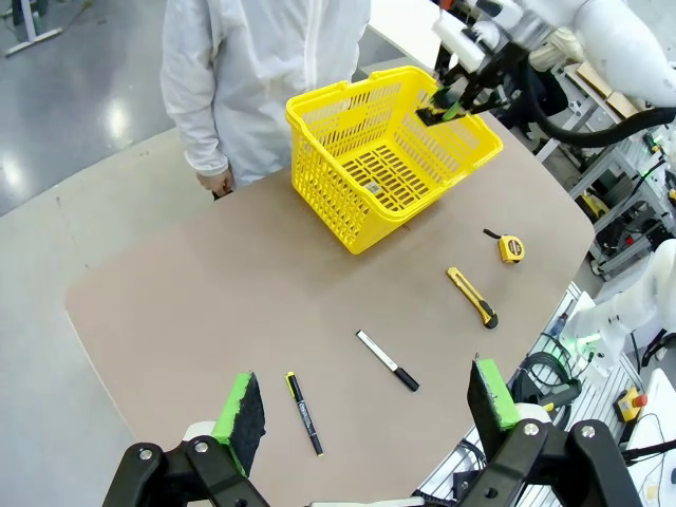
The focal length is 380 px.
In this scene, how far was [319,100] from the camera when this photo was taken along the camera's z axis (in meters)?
0.590

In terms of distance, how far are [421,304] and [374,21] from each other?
1.060 metres

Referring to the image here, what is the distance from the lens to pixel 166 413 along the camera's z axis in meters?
0.480

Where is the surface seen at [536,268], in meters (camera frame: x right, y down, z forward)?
(0.461, 0.027, 0.803)

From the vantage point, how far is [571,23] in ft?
1.091

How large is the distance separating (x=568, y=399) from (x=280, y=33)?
102.6 cm

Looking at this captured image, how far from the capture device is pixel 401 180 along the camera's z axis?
79.8 centimetres

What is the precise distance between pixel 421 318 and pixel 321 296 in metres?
0.184

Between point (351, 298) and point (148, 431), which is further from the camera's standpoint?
point (351, 298)

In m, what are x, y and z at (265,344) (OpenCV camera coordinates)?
(-0.108, 0.134, 0.570)

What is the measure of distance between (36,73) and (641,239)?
4.045 metres

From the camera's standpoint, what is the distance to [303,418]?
528mm

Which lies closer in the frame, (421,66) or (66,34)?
(421,66)

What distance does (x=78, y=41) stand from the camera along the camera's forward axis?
1998 millimetres

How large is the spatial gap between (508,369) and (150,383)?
2.049 feet

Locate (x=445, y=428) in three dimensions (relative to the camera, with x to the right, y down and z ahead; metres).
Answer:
(0.181, 0.285, 0.577)

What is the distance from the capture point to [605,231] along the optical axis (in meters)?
2.153

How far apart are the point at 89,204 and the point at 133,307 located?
4.403 ft

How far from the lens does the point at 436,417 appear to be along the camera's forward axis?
58.3 centimetres

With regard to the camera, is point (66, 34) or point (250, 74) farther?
point (66, 34)

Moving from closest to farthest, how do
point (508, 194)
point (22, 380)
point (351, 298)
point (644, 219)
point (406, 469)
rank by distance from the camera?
point (406, 469), point (351, 298), point (508, 194), point (22, 380), point (644, 219)

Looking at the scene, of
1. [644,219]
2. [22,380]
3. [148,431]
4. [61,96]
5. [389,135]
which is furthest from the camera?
[644,219]

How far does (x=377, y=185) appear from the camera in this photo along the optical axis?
767 mm
